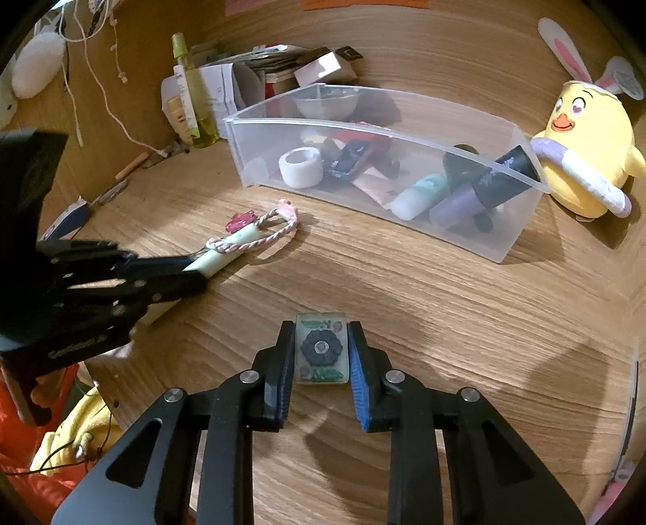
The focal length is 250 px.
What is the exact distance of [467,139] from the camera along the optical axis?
0.220 metres

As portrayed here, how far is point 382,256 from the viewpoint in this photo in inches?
6.62

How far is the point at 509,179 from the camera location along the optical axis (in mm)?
105

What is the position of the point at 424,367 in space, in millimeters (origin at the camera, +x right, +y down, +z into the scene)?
(56, 53, 116)

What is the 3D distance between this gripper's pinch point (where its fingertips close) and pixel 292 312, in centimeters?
2.6

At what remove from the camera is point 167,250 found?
19.5 centimetres

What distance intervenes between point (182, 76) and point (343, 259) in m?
0.376

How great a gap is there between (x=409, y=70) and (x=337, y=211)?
29.3 centimetres

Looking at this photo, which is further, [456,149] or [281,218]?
[281,218]

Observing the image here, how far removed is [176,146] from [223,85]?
0.170m

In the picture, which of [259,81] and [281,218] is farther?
[259,81]

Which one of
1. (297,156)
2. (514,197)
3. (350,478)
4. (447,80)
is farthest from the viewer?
(447,80)

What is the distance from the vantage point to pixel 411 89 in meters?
0.298

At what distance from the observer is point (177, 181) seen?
0.286 meters

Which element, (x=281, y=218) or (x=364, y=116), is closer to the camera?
(x=281, y=218)

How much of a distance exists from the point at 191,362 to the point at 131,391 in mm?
54

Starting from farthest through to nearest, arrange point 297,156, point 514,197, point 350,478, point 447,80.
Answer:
1. point 447,80
2. point 297,156
3. point 514,197
4. point 350,478

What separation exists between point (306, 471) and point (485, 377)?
10.5cm

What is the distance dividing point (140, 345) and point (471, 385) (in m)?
0.209

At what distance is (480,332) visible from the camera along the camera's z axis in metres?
0.123

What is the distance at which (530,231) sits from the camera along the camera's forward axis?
0.559 feet

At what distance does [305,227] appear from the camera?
0.194 meters

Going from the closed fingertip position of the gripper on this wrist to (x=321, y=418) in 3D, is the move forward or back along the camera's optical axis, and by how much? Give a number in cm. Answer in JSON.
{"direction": "back", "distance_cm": 2.4}

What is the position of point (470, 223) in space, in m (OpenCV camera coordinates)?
(0.104, -0.031, 0.146)

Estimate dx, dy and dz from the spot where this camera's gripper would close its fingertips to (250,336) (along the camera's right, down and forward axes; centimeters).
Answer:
(-4.0, 0.3, 0.9)

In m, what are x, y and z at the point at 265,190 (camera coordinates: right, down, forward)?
(-0.052, -0.077, 0.236)

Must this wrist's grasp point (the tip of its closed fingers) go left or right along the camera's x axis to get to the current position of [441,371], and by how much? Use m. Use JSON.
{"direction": "right", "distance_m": 0.064}
